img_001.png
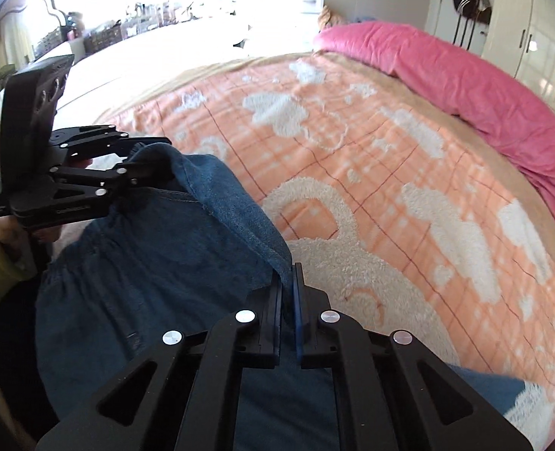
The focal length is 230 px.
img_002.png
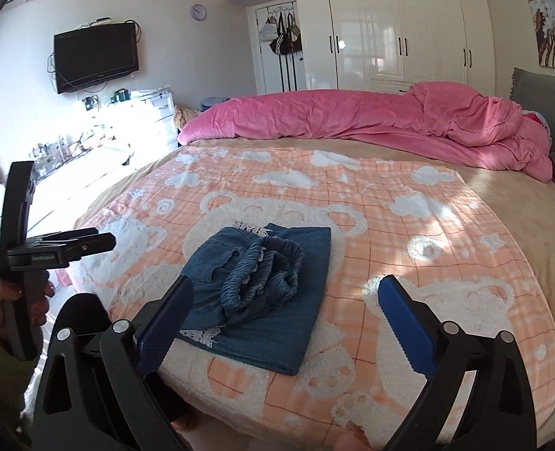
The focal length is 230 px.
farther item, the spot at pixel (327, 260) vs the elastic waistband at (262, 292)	The spot at pixel (327, 260).
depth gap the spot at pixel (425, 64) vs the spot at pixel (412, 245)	138 centimeters.
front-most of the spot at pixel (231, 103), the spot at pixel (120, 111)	The spot at pixel (231, 103).
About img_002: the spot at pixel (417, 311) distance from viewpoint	7 centimeters.
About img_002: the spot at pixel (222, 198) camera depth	55 centimeters.
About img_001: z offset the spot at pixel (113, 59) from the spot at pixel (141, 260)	53 centimeters.
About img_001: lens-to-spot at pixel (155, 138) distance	19 centimeters.
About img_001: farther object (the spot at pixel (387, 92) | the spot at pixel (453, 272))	The spot at pixel (387, 92).
